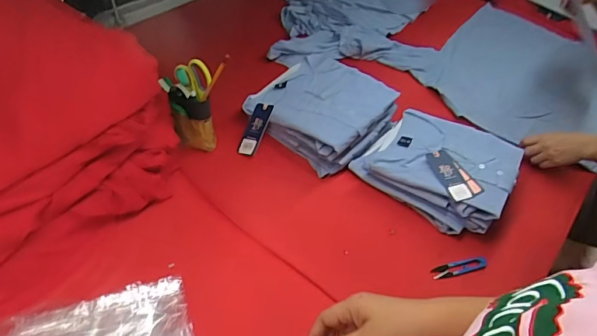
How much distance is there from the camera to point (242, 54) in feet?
4.713

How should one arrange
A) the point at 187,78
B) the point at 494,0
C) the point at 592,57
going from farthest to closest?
1. the point at 494,0
2. the point at 592,57
3. the point at 187,78

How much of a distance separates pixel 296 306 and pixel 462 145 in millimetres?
481

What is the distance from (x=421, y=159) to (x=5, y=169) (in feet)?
2.344

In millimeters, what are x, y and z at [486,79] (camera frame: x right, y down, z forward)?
(519, -244, 1233)

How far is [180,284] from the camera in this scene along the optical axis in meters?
0.694

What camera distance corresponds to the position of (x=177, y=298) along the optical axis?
2.258ft

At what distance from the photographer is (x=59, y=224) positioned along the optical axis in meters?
0.711

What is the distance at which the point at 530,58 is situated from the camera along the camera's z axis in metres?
1.335

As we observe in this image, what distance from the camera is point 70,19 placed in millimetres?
670

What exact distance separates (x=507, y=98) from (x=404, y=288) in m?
0.696

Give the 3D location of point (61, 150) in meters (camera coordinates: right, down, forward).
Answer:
(-0.353, -0.026, 0.663)

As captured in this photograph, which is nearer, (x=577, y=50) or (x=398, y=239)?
(x=398, y=239)

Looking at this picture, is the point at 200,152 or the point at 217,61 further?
the point at 217,61

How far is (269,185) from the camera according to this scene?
898 mm

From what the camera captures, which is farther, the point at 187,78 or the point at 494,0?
the point at 494,0

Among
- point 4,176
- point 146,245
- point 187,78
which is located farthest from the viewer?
point 187,78

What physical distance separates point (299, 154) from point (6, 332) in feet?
1.907

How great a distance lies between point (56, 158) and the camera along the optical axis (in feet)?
2.174

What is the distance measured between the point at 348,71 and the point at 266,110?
0.206 m

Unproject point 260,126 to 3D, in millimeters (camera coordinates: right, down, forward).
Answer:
(-83, -90, 965)

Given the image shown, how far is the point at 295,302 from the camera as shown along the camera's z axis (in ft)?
2.359

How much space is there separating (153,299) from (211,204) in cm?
21.8
